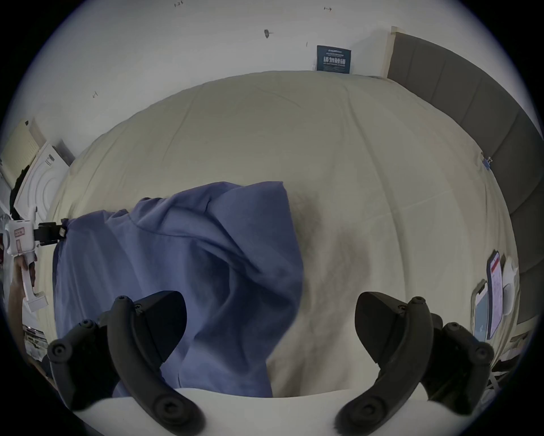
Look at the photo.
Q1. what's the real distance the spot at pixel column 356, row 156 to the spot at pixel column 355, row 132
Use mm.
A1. approximately 58 mm

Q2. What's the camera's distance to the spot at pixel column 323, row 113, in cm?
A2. approximately 23.3 cm

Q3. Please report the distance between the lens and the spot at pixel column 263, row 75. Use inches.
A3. approximately 15.9 in

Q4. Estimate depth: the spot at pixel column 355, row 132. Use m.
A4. approximately 0.202 m

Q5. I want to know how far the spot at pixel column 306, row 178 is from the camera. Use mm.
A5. approximately 168 mm

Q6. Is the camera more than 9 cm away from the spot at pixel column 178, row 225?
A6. yes

